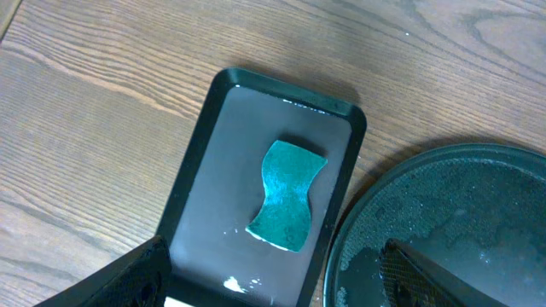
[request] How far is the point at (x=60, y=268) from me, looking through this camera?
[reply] 35.2 centimetres
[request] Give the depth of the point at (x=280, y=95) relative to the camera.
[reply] 35.8 centimetres
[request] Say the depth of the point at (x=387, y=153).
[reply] 34.8 centimetres
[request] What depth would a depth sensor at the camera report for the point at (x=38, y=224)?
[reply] 36.0 centimetres
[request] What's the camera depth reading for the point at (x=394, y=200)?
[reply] 33.5 centimetres
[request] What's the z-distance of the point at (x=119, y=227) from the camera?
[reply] 35.4 centimetres
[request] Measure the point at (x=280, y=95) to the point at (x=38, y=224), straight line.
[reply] 35.9 centimetres
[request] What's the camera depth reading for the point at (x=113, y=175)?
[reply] 36.3 centimetres
